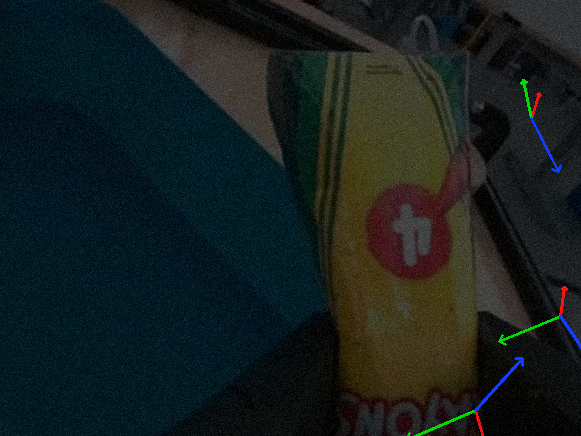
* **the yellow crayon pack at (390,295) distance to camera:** 0.091 metres.
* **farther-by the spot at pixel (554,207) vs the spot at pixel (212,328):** 2.807 metres.
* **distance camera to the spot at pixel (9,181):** 0.310 metres.
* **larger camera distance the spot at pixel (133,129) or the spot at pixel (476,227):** The spot at pixel (476,227).
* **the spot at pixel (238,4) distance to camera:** 0.585 metres.
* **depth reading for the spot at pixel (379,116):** 0.097 metres.
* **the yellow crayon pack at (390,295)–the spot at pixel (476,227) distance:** 0.463 metres.
